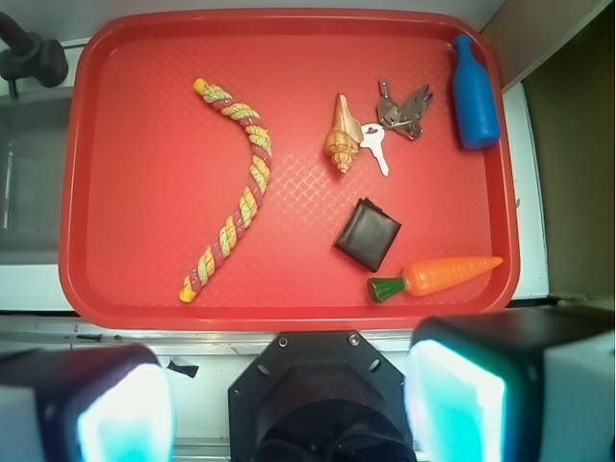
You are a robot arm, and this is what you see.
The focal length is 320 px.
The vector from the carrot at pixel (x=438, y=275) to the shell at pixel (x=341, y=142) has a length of 137 mm.
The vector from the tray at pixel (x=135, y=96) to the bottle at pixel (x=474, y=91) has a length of 321 mm.
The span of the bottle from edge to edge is 35 mm.
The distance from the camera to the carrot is 262 mm.
